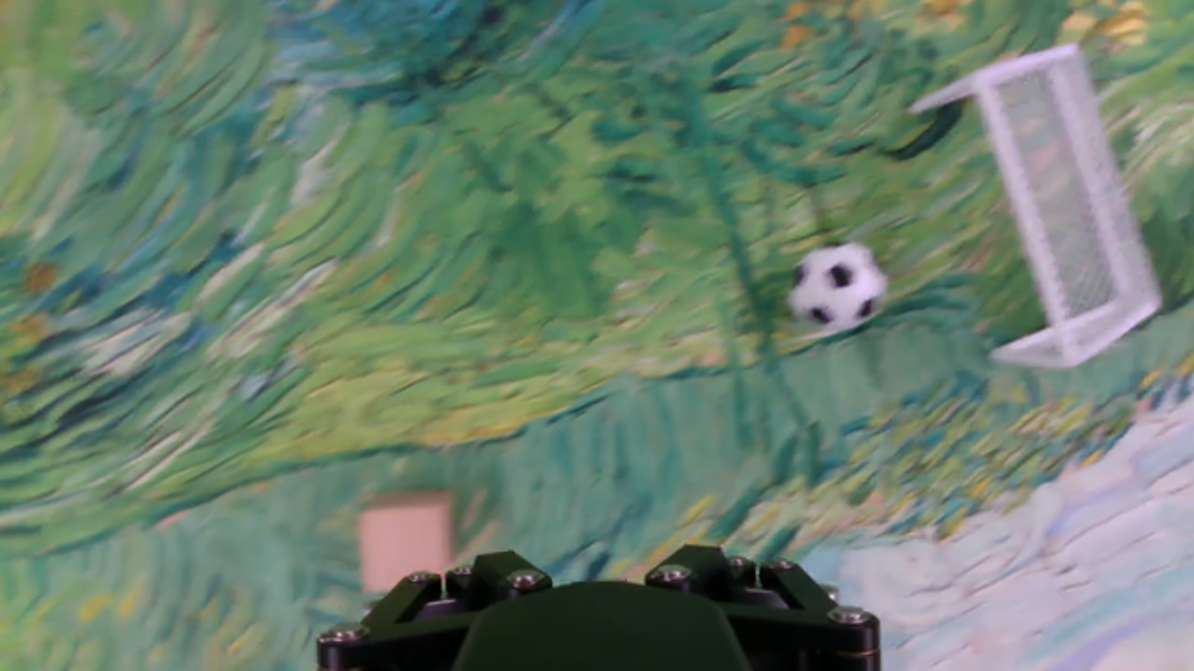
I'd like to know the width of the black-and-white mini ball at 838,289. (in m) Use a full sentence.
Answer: The real-world width of the black-and-white mini ball at 838,289 is close to 0.04 metres.
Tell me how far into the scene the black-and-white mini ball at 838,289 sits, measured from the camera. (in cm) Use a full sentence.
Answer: From where the picture was taken, the black-and-white mini ball at 838,289 is about 33 centimetres away.
